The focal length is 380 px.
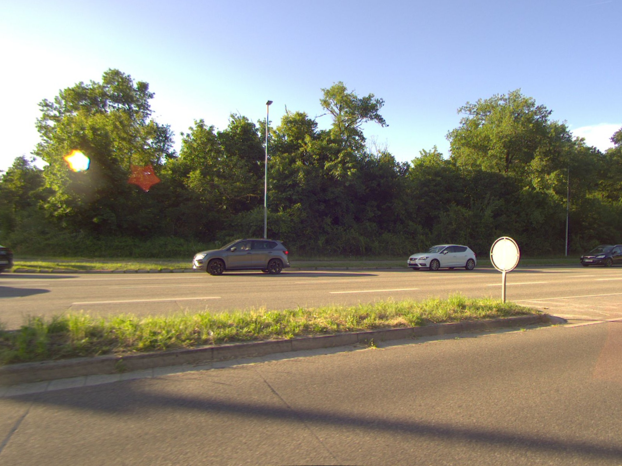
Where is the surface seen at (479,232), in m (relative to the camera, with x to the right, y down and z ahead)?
(15.01, -0.09, 33.34)

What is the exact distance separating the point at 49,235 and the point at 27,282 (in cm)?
1693

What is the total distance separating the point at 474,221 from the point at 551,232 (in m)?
13.1

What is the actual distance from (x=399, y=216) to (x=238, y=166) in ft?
49.8

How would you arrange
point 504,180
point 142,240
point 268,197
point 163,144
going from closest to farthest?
point 142,240, point 268,197, point 504,180, point 163,144

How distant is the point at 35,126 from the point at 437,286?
5035cm

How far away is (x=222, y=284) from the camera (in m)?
12.4

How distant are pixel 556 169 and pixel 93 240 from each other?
38.0 metres

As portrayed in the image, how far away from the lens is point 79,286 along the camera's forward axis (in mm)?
11427

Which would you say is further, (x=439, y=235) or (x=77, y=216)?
(x=439, y=235)

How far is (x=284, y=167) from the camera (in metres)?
29.7

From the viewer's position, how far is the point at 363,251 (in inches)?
1169

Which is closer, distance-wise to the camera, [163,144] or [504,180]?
[504,180]

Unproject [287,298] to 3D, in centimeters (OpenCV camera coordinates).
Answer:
(-57, 151, 920)

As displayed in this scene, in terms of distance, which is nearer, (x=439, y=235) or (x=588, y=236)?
(x=439, y=235)

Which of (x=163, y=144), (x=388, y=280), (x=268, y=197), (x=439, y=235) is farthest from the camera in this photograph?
(x=163, y=144)

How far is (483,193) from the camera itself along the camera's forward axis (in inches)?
1351

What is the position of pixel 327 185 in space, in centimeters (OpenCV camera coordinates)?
(137, -380, 3147)

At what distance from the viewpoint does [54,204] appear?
87.5 feet

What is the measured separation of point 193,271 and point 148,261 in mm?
3904

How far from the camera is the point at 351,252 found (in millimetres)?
29169

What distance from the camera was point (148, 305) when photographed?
26.5 ft

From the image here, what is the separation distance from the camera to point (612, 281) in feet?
44.7
